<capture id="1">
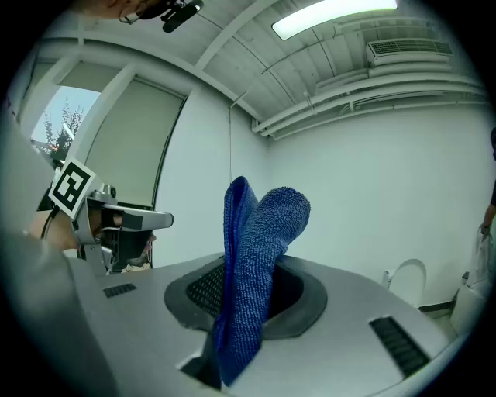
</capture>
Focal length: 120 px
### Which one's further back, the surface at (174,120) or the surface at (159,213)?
The more distant is the surface at (174,120).

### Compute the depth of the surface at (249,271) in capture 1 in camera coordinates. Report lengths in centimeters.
I'd estimate 7.1 centimeters.

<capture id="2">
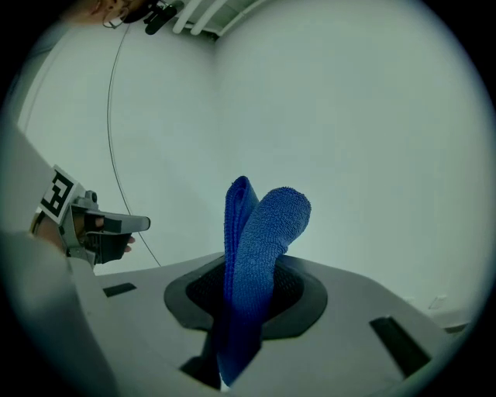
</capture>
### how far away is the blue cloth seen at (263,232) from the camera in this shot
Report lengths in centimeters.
That's 8.2 centimeters.

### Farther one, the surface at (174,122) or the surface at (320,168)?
Probably the surface at (174,122).

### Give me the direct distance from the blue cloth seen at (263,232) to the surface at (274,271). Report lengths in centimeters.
I'd say 3.0 centimeters.

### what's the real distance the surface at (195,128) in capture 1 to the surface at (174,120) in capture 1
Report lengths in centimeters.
It comes to 28.4 centimeters.

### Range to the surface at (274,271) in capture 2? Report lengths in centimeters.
Maybe 7.6 centimeters.

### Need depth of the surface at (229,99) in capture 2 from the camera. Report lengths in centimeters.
Somewhere near 75.7 centimeters.

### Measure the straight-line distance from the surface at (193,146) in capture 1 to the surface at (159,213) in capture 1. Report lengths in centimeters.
Just about 120.2 centimeters.

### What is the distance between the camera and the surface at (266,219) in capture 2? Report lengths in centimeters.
Approximately 8.8 centimeters.

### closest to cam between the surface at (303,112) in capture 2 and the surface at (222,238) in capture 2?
That would be the surface at (303,112) in capture 2.

